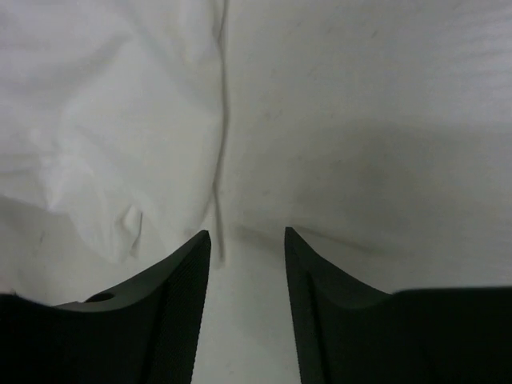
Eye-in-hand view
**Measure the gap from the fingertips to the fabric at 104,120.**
That's about 16 cm.

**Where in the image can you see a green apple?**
I'd need a view that shows the green apple, and this one doesn't.

